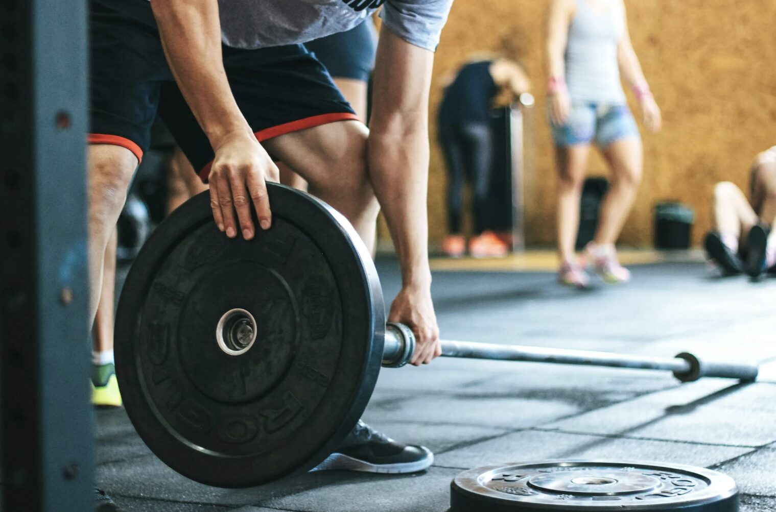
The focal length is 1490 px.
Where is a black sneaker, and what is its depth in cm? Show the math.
Pixel: (376, 454)
Endpoints: (315, 466), (432, 457)
Span in the image = sqrt((432 - 315)^2 + (466 - 457)^2) = 117 px
True span ≈ 23.8 cm
Distance from the camera = focal length * true span / span in the image = 1490 * 23.8 / 117 = 303.1 cm
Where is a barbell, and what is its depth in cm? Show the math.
Pixel: (274, 341)
Endpoints: (116, 341), (753, 369)
Span in the image = sqrt((753 - 116)^2 + (369 - 341)^2) = 638 px
True span ≈ 108.6 cm
Distance from the camera = focal length * true span / span in the image = 1490 * 108.6 / 638 = 253.6 cm
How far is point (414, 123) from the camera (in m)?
3.116
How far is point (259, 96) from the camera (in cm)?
306.1
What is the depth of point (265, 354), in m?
2.510
